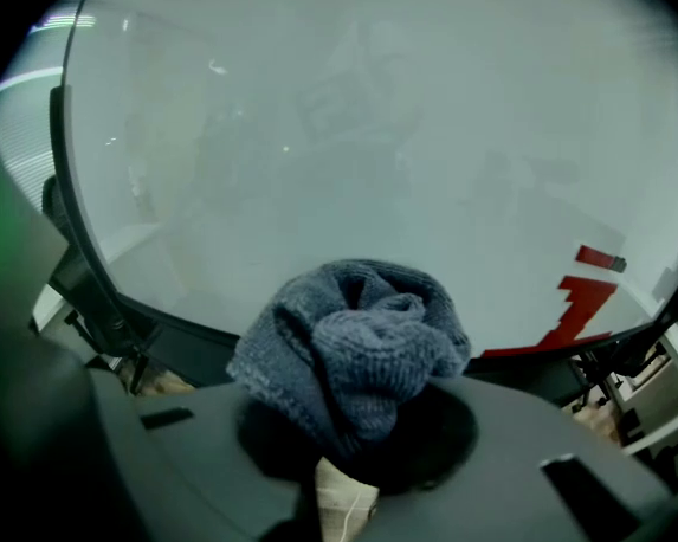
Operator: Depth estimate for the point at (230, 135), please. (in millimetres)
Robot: Approximately 91 millimetres.
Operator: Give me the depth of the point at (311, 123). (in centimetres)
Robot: Somewhere near 8.1 centimetres.
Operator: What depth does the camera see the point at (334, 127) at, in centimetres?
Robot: That's 8.0 centimetres.
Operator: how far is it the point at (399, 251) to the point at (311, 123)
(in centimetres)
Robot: Around 8.6 centimetres, point to point.
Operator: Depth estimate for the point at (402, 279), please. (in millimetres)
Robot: The camera is 83 millimetres from the point at (402, 279).
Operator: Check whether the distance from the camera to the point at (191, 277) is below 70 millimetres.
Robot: no
